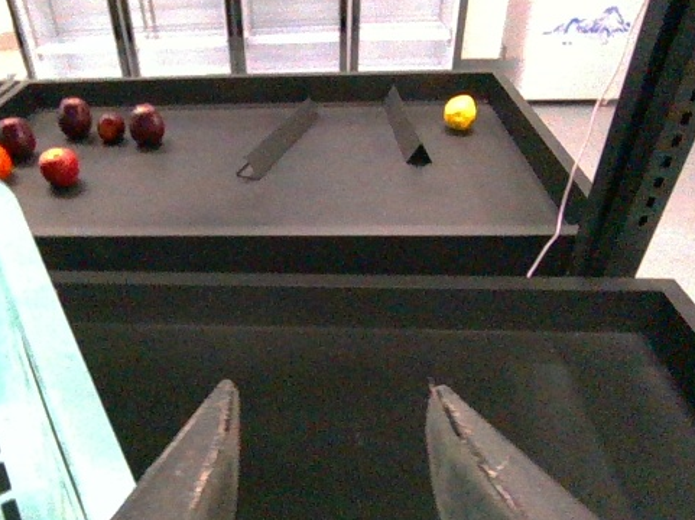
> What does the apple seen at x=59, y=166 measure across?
7.2 cm
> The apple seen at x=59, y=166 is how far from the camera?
109.3 cm
